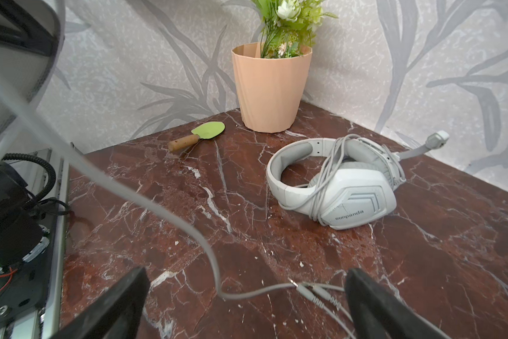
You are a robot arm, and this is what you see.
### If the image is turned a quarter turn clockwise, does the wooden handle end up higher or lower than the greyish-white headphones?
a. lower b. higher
b

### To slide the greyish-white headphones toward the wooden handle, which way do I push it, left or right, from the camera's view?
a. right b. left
b

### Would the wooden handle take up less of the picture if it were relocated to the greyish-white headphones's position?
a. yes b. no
b

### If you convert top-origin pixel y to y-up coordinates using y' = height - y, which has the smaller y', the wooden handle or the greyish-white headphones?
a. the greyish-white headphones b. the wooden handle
a

